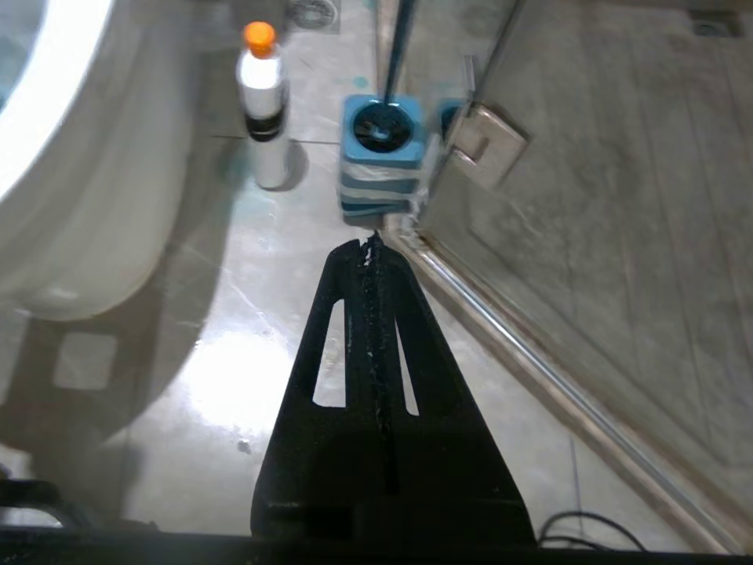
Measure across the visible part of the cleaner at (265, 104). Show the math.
Actual size ~ 5.4 cm
Edges: (243, 108), (286, 101)
Apparent size = sqrt((286 - 243)**2 + (108 - 101)**2) = 44 px
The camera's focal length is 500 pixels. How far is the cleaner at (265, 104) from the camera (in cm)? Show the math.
Depth = focal length * actual size / apparent size = 500 * 5.4 / 44 = 61.4 cm
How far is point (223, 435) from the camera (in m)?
0.661
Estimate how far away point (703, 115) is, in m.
0.314
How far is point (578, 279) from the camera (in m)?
0.509
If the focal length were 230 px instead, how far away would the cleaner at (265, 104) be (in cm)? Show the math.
Depth = focal length * actual size / apparent size = 230 * 5.4 / 44 = 28.2 cm
